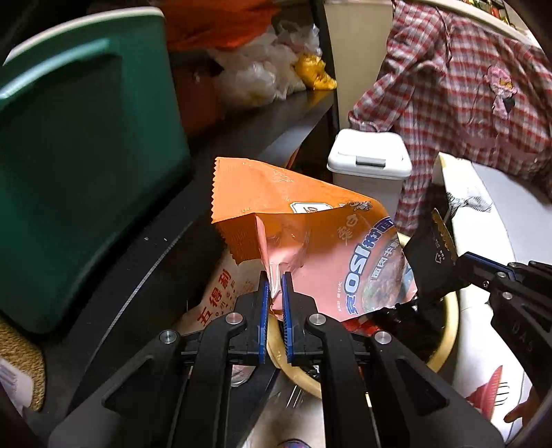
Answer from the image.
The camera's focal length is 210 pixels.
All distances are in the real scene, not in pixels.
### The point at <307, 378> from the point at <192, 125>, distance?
~0.359 meters

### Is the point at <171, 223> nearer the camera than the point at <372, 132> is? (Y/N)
Y

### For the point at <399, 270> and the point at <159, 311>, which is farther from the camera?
The point at <399, 270> is more distant.

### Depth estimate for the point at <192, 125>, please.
0.266 meters, roughly.

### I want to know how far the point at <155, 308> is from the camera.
It's 0.109 meters away.

